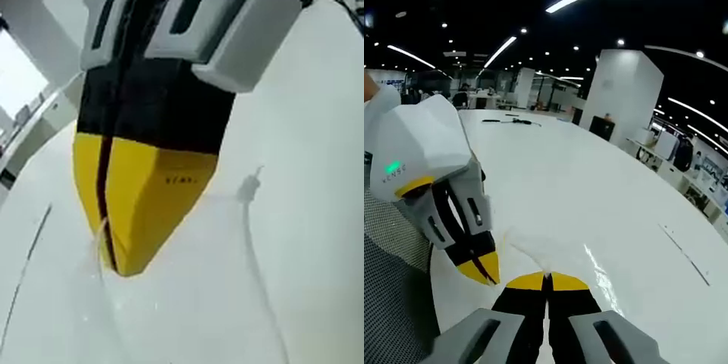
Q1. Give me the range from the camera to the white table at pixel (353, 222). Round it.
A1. 7 inches

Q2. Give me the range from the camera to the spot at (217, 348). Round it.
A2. 7 inches

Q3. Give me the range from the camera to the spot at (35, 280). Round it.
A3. 17 inches

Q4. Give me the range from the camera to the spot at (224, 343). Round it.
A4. 7 inches

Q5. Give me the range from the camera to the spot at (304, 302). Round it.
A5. 7 inches

